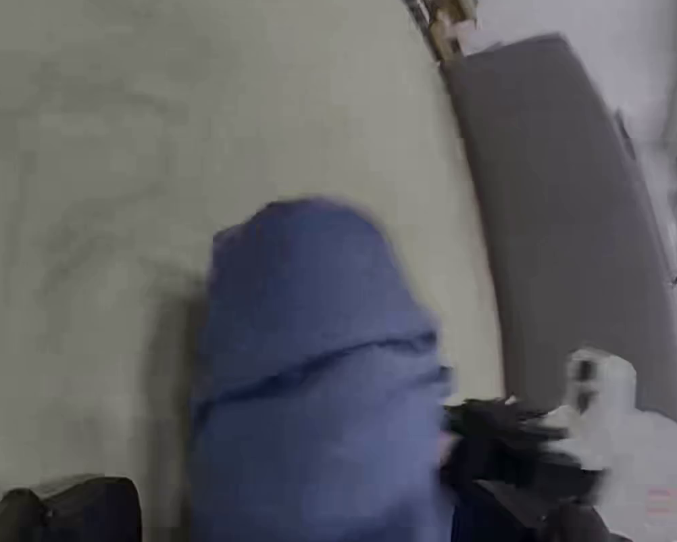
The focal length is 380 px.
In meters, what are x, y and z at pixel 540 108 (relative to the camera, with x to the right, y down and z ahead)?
(0.646, -0.525, 1.063)

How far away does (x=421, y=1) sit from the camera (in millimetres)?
3125

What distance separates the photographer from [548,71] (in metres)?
1.086

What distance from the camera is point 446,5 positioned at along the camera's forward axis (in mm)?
4899

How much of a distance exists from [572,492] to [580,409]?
0.057 meters

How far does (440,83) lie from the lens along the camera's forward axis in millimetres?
1127

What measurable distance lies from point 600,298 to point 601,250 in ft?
0.416

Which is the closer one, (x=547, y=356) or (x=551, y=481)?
(x=551, y=481)

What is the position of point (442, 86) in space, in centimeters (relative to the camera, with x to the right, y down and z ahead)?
(33.2, -58.3, 110.7)

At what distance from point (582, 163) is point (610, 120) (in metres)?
0.195

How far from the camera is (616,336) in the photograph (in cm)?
78.1

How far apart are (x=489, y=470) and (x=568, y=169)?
41.49 inches

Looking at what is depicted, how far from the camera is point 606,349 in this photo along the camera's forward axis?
2.579 feet

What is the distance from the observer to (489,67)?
120.8cm

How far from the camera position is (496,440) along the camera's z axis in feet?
0.606

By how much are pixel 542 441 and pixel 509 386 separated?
2.668 feet

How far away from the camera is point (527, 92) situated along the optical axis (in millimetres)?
1105

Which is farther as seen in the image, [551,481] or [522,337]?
[522,337]

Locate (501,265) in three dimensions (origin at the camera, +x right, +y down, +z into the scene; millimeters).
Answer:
(447, -23, 1002)

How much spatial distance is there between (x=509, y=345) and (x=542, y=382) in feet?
0.426
